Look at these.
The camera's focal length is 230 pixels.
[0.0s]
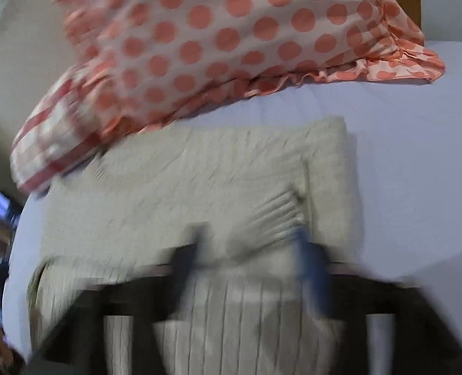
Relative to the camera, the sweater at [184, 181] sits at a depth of 24.4 cm.
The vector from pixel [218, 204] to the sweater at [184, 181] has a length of 5.6 cm.
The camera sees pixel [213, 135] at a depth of 25.8 cm.
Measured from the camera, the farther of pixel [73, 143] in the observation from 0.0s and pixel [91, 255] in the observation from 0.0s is pixel [73, 143] in the observation from 0.0s.
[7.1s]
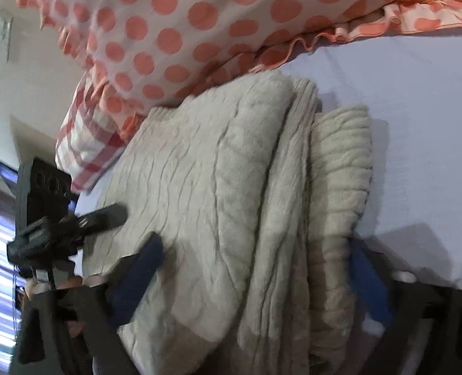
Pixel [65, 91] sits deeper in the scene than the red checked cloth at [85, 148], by 6.5 cm.
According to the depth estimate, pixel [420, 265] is 7.5 cm from the camera.
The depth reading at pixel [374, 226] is 9.9 cm.
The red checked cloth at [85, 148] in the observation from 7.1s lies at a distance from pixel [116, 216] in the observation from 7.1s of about 28.7 cm.
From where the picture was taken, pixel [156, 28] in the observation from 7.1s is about 17.4 cm away.
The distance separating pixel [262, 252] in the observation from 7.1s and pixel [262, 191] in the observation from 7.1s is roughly 3.1 cm.
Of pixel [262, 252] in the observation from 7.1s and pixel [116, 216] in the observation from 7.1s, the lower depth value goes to pixel [262, 252] in the observation from 7.1s.
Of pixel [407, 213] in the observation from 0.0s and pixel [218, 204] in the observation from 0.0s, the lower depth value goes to pixel [407, 213] in the observation from 0.0s.
